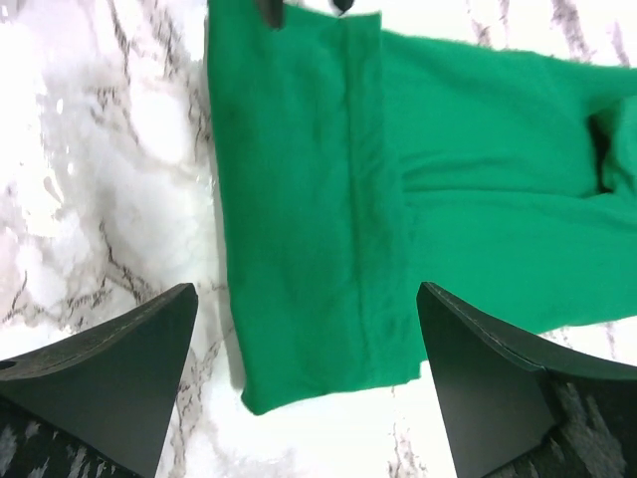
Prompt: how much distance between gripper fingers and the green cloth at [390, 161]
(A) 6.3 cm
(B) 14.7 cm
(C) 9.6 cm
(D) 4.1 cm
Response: C

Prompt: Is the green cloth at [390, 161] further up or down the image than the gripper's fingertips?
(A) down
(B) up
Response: B

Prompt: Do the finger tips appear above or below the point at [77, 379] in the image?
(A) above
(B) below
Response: A

